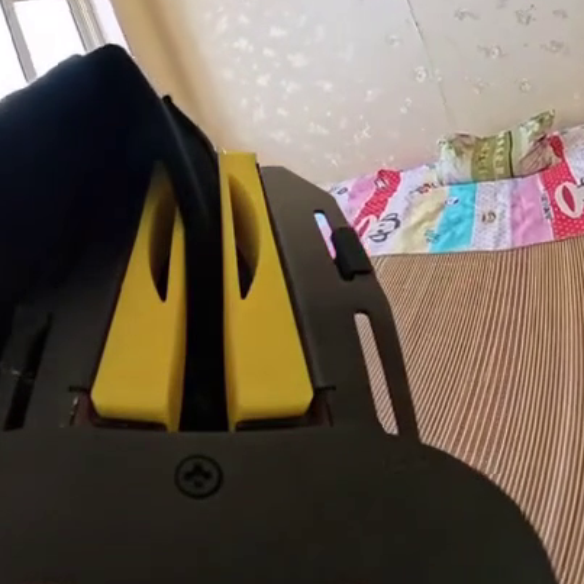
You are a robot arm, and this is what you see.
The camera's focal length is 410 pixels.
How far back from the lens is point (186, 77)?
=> 7.5 feet
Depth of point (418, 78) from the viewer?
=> 5.6 feet
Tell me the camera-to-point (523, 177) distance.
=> 4.7 feet
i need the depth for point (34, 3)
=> 5.6 feet
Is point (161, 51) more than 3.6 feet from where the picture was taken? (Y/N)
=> Y
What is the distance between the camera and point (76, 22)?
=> 6.4 feet
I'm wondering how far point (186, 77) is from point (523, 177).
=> 6.7 feet
